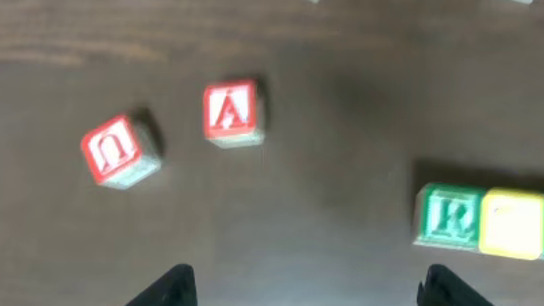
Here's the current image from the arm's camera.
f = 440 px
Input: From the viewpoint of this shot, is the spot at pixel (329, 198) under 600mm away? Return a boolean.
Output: true
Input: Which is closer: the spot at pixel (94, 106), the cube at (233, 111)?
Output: the cube at (233, 111)
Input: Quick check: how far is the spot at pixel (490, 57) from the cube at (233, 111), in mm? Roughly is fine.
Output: 164mm
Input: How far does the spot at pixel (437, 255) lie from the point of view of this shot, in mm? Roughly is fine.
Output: 250mm
